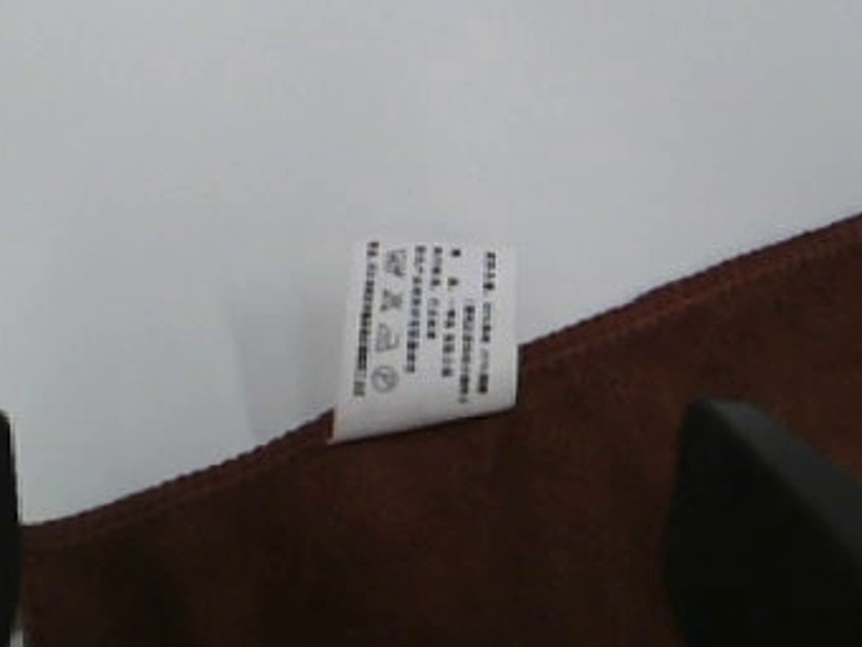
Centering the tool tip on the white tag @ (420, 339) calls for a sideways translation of 1.5 centimeters right.
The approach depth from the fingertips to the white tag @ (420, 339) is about 8.3 centimeters.
